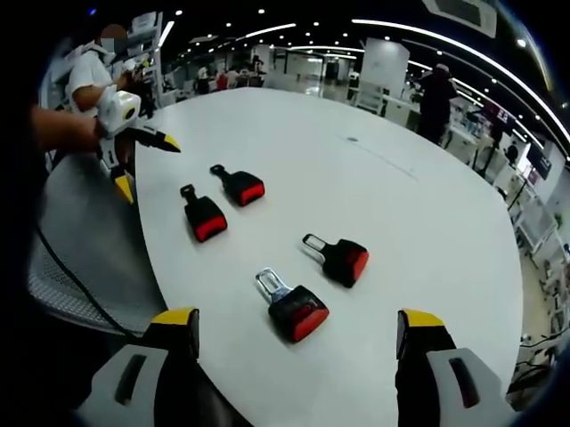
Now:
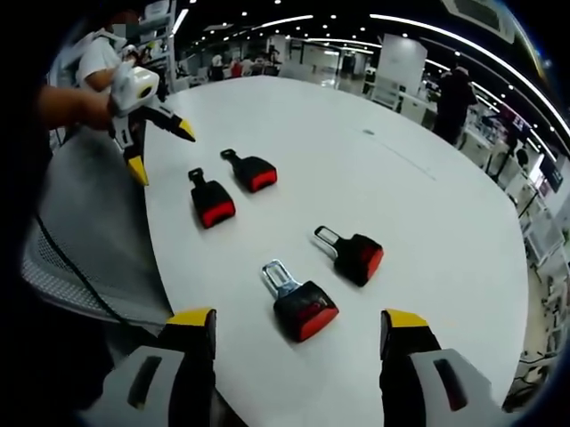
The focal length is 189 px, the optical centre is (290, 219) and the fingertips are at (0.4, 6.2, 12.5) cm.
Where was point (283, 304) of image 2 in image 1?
[276, 308]
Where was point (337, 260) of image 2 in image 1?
[324, 264]
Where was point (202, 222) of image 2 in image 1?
[196, 237]
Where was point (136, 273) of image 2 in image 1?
[139, 291]
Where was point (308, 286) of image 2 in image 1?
[299, 289]
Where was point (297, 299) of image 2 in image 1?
[289, 302]
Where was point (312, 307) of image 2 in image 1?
[303, 309]
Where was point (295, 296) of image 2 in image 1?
[287, 300]
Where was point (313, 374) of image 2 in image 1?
[309, 373]
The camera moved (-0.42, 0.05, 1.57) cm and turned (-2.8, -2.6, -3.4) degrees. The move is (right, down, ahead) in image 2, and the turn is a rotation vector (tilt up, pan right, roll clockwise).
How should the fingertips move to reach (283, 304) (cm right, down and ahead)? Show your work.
Match in image 1: (276, 308)
Lens distortion: small
With the camera's turn undone = (276, 308) rotated by (2.8, 2.6, 3.4) degrees = (280, 296)
Shift in y = 296 - 304 = -8 px, too small to triangulate
Depth by eye: about 16.4 cm
Right of the camera: about -0.7 cm
Down from the camera: about 7.9 cm
Offset = (right, down, depth) - fingertips = (-0.7, 7.9, 16.4) - (0.4, 6.2, 12.5) = (-1.1, 1.7, 3.9) cm
Between the fingers? no
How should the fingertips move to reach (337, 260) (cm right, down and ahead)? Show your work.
Match in image 1: (324, 264)
Lens distortion: small
With the camera's turn undone = (324, 264) rotated by (2.8, 2.6, 3.4) degrees = (330, 257)
Shift in x = 330 - 337 = -7 px, too small to triangulate
Depth by eye: about 21.0 cm
Right of the camera = (x - centre x) * depth / focal length = (337 - 290) * 21.0 / 189 = 5.2 cm
Down from the camera = (y - centre y) * depth / focal length = (260 - 219) * 21.0 / 189 = 4.6 cm
Offset = (right, down, depth) - fingertips = (5.2, 4.6, 21.0) - (0.4, 6.2, 12.5) = (4.8, -1.6, 8.5) cm
Between the fingers? no
